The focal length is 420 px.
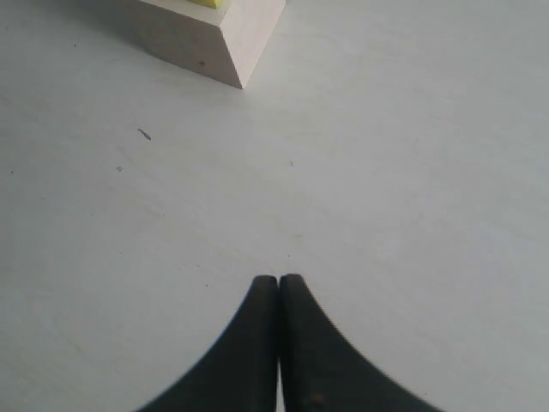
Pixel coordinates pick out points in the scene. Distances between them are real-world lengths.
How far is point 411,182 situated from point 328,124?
2.87 inches

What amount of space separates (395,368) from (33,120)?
32.8 cm

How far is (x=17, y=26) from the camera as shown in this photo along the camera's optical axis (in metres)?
0.369

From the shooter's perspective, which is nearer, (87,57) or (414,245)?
(414,245)

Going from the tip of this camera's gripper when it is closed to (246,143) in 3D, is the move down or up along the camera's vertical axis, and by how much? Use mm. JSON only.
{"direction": "up", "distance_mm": 69}

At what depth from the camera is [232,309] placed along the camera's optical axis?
29.0 centimetres

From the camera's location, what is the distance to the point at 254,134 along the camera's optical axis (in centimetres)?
31.9

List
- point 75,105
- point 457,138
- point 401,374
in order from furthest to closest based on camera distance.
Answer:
point 75,105 → point 457,138 → point 401,374

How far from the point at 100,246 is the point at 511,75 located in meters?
0.323

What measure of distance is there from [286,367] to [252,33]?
0.837 ft

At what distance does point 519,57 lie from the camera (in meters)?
0.309

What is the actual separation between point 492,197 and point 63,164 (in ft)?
1.036

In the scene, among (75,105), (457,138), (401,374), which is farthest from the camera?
(75,105)

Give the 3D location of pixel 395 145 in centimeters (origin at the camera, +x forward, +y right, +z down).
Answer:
(30.4, 8.8, -3.2)

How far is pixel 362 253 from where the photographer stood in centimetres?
28.9

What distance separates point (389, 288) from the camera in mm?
281

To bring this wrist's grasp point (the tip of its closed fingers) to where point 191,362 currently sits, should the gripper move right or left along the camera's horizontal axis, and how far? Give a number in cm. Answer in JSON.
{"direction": "left", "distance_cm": 5.6}

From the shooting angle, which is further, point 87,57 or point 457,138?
point 87,57

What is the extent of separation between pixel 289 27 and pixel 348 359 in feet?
1.003

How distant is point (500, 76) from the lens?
307 mm

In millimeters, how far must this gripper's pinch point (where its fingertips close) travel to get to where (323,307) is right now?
172

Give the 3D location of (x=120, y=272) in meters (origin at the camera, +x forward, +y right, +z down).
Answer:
(0.305, -0.110, 0.059)

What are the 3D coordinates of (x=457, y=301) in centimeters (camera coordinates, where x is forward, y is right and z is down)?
(27.5, 11.9, 7.2)

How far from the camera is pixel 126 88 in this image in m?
0.341

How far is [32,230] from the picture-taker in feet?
1.054

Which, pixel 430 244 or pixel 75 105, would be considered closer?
pixel 430 244

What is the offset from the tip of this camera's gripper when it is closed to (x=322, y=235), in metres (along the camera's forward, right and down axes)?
(0.175, 0.033, -0.002)
